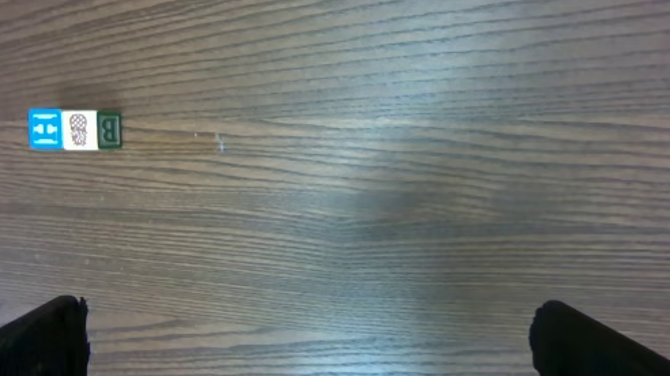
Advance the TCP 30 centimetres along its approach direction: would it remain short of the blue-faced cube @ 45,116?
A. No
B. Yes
A

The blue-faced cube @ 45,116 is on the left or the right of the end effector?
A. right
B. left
B

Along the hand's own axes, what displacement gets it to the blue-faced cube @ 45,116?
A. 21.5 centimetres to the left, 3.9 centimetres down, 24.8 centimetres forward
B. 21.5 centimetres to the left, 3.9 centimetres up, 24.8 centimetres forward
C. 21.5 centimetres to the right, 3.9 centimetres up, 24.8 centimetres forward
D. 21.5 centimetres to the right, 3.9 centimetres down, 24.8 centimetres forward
A

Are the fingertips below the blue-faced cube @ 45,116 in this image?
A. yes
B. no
A

